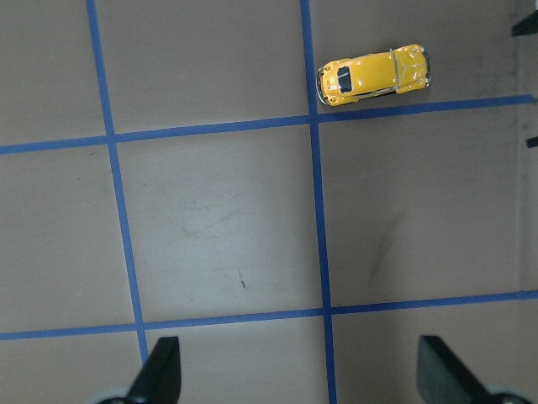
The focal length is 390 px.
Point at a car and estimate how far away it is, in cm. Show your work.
Position in the image: (398, 71)
Endpoints: (317, 87), (429, 64)
Size in the image = √((429 - 317)² + (87 - 64)²) = 114 px
Real size ≈ 12.2 cm
Depth = focal length × real size / size in the image = 390 × 12.2 / 114 = 41.7 cm
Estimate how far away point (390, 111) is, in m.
0.46
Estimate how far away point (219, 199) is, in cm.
47.5
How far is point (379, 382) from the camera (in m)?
0.51
